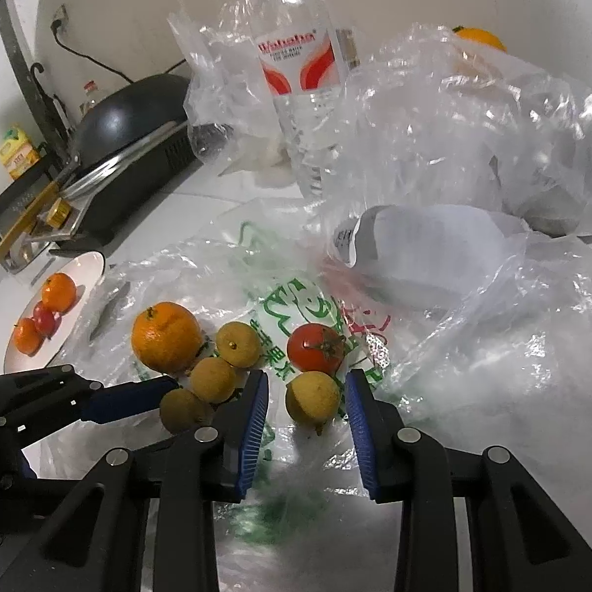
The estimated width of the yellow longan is 0.025 meters.
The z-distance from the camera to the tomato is 0.139 meters.
